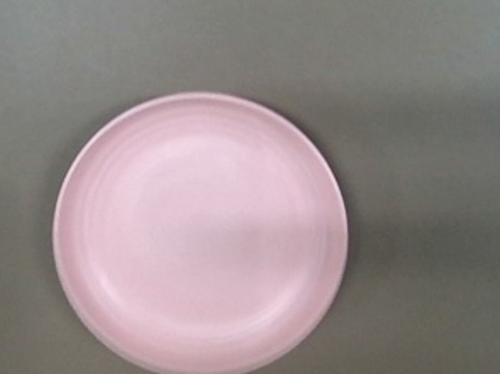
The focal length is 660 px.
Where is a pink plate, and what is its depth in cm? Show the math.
Pixel: (200, 225)
Edges: (55, 236), (346, 236)
Size in pixels = 346 - 55 = 291 px
Physical size ~ 19.7 cm
Distance from the camera = focal length * physical size / size in pixels = 660 * 19.7 / 291 = 44.7 cm
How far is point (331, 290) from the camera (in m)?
0.448
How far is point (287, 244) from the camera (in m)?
0.451
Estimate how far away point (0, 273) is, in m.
0.470
